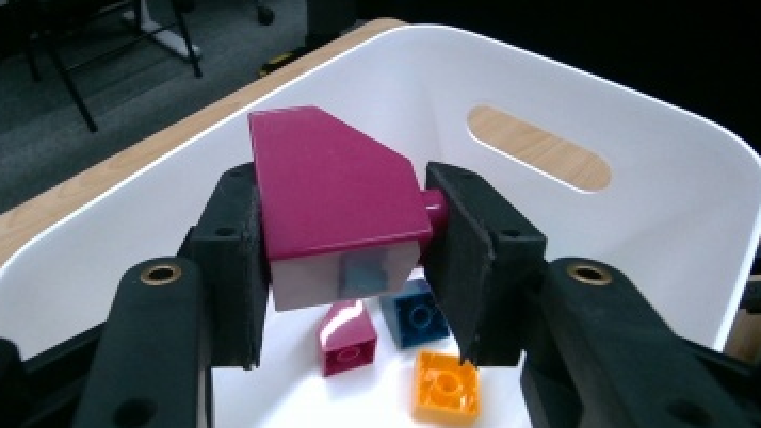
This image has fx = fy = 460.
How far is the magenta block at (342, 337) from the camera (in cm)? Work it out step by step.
Physical size ≈ 3.1 cm
Edges: (319, 341), (376, 332)
Size in pixels = √((376 - 319)² + (341 - 332)²) = 58 px
Distance = focal length × physical size / size in pixels = 460 × 3.1 / 58 = 24.6 cm
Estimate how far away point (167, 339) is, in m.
0.060
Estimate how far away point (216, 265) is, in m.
0.078
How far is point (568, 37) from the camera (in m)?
0.933
